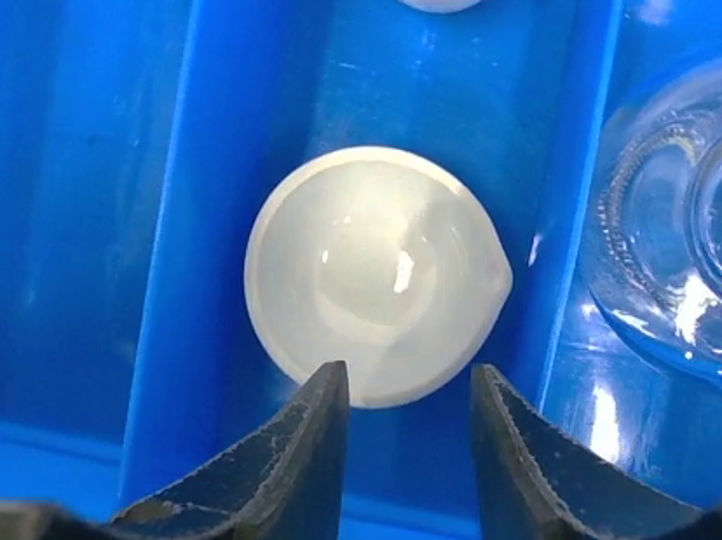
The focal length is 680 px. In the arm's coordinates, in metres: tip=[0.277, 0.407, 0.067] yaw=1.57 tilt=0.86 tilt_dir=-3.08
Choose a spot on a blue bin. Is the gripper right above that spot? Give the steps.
Blue bin: pixel (110, 49)
Spot straight below the gripper: (417, 366)
Gap right in the picture ~ -0.089 m
Gap up in the picture ~ 0.090 m
Picture right, in the arm's axes = (cos(yaw), sin(yaw)) = (cos(1.57), sin(1.57)) = (0.001, 1.000)
Picture up, in the arm's axes = (-sin(yaw), cos(yaw)) = (-1.000, 0.001)
Move = gap right * picture right + gap up * picture up = -0.089 * (0.001, 1.000) + 0.090 * (-1.000, 0.001) = (-0.090, -0.089) m
Target = tip + move = (0.277, 0.407) + (-0.090, -0.089) = (0.187, 0.318) m
Distance to move = sqrt((-0.090)**2 + (-0.089)**2) = 0.127 m
Lined up (within 0.02 m)? 0.127 >= 0.02, so no
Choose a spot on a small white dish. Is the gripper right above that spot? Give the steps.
Small white dish: pixel (377, 270)
Spot straight below the gripper: (417, 366)
Gap right in the picture ~ -0.010 m
Gap up in the picture ~ 0.025 m
Picture right, in the arm's axes = (cos(yaw), sin(yaw)) = (cos(1.57), sin(1.57)) = (0.001, 1.000)
Picture up, in the arm's axes = (-sin(yaw), cos(yaw)) = (-1.000, 0.001)
Move = gap right * picture right + gap up * picture up = -0.010 * (0.001, 1.000) + 0.025 * (-1.000, 0.001) = (-0.025, -0.010) m
Target = tip + move = (0.277, 0.407) + (-0.025, -0.010) = (0.252, 0.397) m
Distance to move = sqrt((-0.025)**2 + (-0.010)**2) = 0.027 m
Lined up (within 0.02 m)? 0.027 >= 0.02, so no
